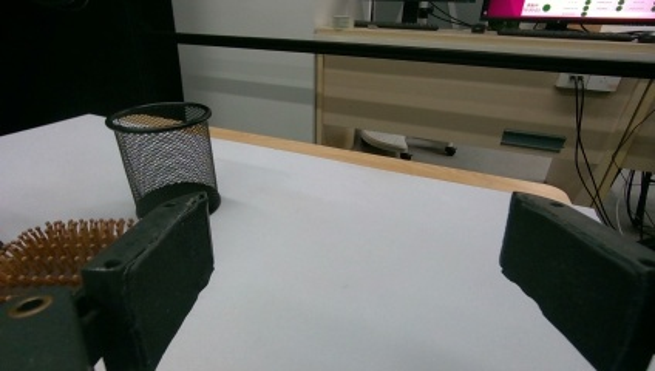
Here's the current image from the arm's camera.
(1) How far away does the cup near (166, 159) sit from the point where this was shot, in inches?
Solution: 11.4 in
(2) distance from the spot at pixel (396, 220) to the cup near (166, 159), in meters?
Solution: 0.221 m
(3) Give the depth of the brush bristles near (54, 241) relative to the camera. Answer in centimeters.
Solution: 24.2 cm
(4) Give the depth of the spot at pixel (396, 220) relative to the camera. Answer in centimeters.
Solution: 33.6 cm
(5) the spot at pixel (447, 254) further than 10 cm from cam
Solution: yes
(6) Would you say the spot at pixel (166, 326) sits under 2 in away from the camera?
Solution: no
